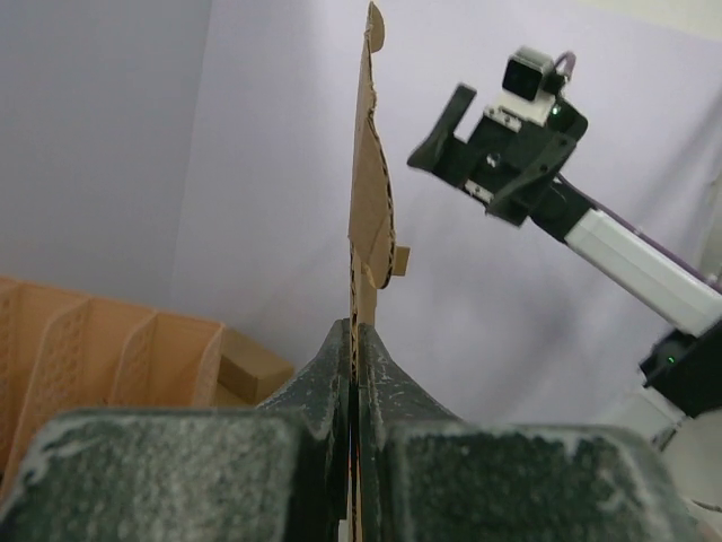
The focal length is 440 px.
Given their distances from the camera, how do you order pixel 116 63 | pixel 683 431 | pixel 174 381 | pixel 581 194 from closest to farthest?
pixel 581 194, pixel 174 381, pixel 116 63, pixel 683 431

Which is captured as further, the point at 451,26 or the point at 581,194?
the point at 451,26

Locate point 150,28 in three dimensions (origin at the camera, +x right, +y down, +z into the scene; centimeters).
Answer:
(-33.0, -38.6, 68.9)

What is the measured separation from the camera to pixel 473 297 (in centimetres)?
86.3

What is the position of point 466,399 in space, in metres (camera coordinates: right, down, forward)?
(0.218, 0.256, 0.903)

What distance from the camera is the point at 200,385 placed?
1.577ft

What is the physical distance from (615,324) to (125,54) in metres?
0.961

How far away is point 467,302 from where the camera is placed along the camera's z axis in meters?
0.866

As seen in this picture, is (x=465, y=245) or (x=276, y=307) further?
(x=276, y=307)

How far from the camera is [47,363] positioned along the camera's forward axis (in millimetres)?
463

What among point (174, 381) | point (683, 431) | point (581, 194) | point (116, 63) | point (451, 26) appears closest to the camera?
point (581, 194)

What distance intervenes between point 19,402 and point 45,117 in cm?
36.0

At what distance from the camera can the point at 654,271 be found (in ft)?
1.634

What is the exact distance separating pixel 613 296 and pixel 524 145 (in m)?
0.508

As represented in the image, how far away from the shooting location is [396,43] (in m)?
0.816

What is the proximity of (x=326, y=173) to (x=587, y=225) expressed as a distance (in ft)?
1.626

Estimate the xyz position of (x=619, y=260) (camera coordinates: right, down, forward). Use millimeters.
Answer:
(302, -16, 509)

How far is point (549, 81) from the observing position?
456mm

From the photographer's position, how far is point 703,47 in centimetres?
76.7

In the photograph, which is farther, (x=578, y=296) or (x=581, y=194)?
(x=578, y=296)

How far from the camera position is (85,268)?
2.332 ft

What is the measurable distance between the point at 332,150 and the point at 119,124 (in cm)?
36.2

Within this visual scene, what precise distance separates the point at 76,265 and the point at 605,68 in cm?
96.4
